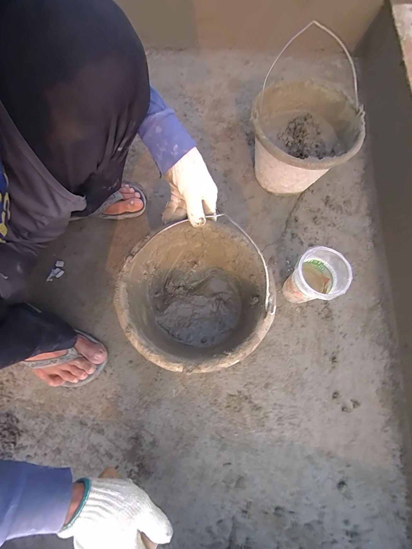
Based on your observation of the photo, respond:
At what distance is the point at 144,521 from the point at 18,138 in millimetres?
513

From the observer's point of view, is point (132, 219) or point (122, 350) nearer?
point (122, 350)

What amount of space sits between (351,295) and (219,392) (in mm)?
371

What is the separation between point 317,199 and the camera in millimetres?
650

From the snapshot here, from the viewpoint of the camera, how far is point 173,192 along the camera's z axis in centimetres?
45.4

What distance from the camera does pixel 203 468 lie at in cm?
44.8

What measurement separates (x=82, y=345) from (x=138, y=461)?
24.5 centimetres

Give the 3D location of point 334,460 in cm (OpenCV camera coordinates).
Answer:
(24.4, 35.3, 45.2)

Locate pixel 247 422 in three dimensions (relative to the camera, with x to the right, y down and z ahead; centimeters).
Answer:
(8.2, 29.4, 47.4)

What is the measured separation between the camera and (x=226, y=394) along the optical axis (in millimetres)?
486

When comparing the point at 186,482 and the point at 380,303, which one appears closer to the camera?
the point at 186,482

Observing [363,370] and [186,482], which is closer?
[186,482]

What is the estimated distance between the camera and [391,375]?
1.637 feet

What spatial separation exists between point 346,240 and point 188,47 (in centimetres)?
85.3

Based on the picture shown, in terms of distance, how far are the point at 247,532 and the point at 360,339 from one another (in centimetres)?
41.9

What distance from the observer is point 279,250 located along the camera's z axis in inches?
23.66

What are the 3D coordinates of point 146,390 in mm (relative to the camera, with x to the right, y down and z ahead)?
(-122, 238, 489)

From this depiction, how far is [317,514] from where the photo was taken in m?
0.426

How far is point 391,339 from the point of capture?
52.1 centimetres

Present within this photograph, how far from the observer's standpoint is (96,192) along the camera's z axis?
48.9cm

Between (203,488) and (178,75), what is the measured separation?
43.28 inches
